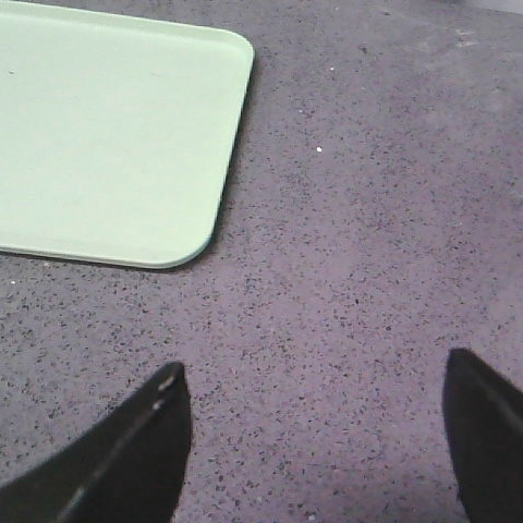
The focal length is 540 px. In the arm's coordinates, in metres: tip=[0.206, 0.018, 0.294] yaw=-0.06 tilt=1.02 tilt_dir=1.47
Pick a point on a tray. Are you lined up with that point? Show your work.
Tray: at (102, 117)
Where the gripper would land if lowered straight down: below the image
Offset right in the image ≈ -0.160 m
Offset up in the image ≈ 0.302 m
Image right, in the arm's axes = (cos(yaw), sin(yaw)) = (cos(-0.06), sin(-0.06)) = (0.998, -0.060)
Image up, in the arm's axes = (-sin(yaw), cos(yaw)) = (0.060, 0.998)
Move = offset right × image right + offset up × image up = -0.160 × (0.998, -0.060) + 0.302 × (0.060, 0.998) = (-0.142, 0.311) m
New position = tip + move = (0.206, 0.018) + (-0.142, 0.311) = (0.064, 0.329) m
Length of the move = √((-0.142)² + 0.311²) = 0.342 m
Lined up (within 0.02 m)? 0.342 ≥ 0.02, so no
